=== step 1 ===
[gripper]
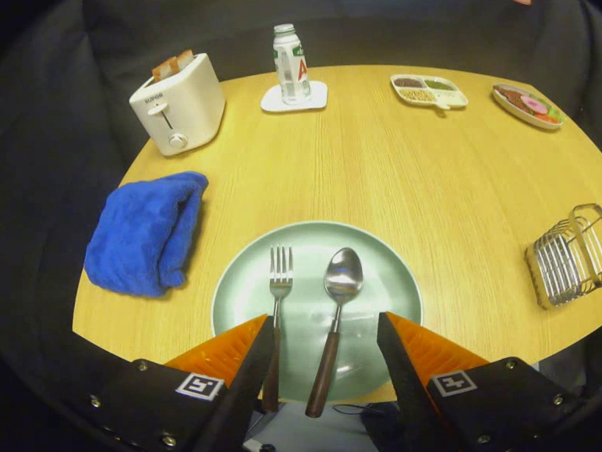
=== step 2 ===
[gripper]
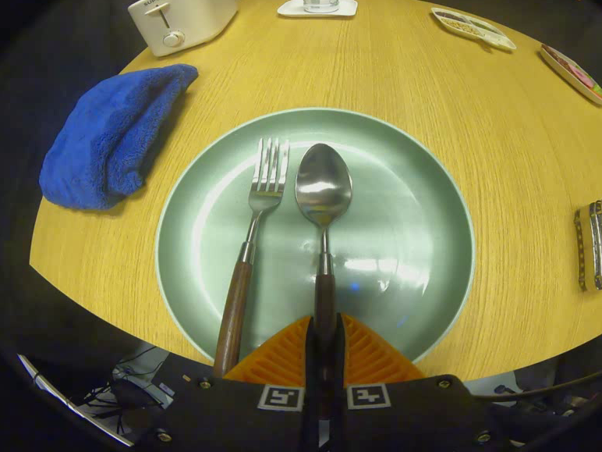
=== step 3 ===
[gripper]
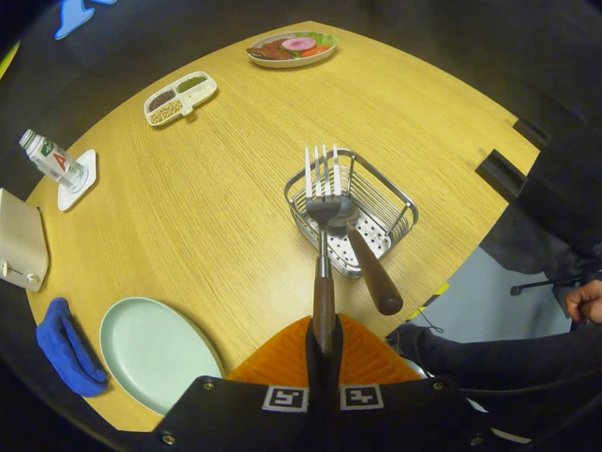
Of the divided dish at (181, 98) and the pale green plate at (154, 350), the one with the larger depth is the divided dish.
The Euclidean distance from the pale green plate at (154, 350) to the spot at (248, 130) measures 0.367m.
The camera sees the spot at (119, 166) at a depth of 0.374m.
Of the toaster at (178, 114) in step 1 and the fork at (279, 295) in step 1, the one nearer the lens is the fork.
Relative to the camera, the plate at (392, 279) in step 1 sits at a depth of 0.216m.
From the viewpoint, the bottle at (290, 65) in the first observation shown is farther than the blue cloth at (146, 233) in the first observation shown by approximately 0.121m.
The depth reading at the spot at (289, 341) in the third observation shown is 0.113m.
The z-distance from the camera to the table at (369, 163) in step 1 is 0.323m.
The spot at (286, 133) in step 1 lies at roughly 0.386m from the camera.
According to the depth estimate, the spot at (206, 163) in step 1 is 0.371m from the camera.
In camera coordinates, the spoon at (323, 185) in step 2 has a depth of 0.150m.
